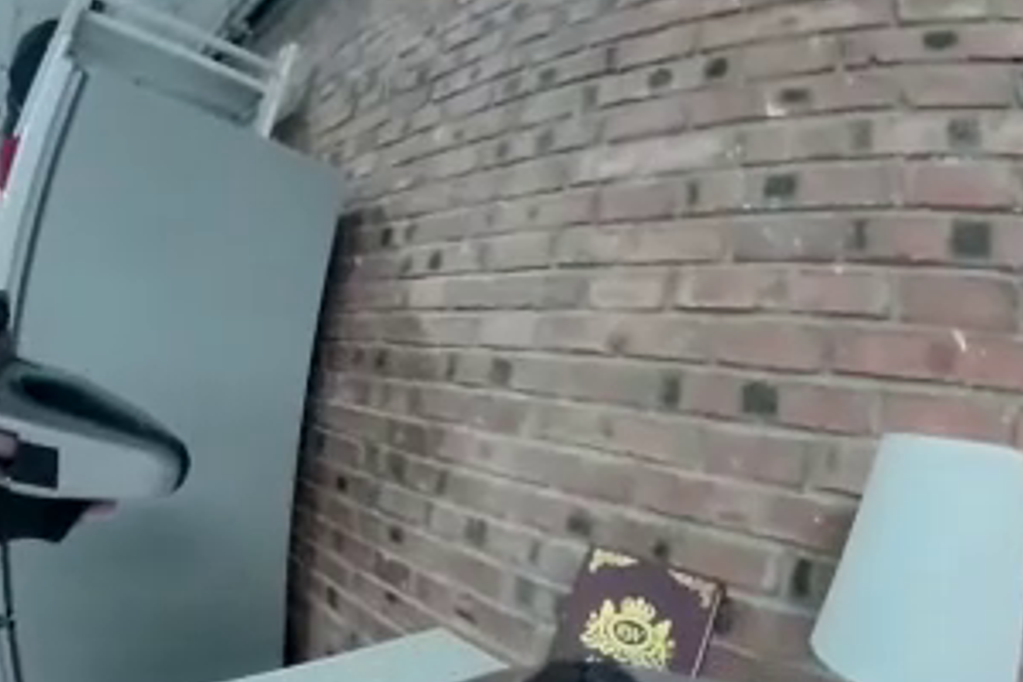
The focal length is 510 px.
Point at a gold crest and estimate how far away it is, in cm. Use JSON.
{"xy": [632, 635], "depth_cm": 49.9}
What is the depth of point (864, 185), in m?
0.472
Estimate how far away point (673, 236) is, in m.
0.592
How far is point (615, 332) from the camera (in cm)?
62.6
